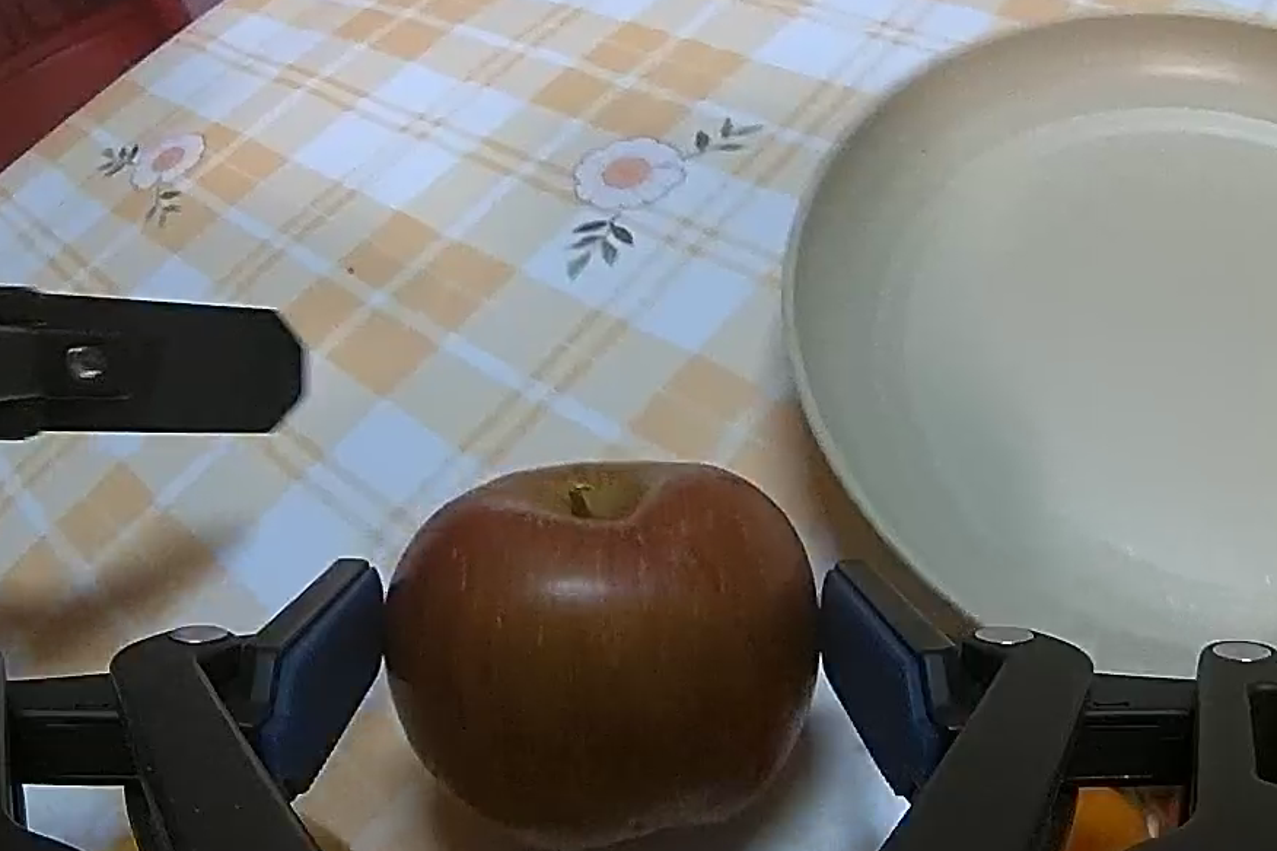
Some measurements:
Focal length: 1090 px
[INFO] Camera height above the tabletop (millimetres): 185
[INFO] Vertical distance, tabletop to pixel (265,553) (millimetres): 0
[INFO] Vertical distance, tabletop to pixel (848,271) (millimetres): 17
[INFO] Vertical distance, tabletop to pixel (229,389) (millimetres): 80
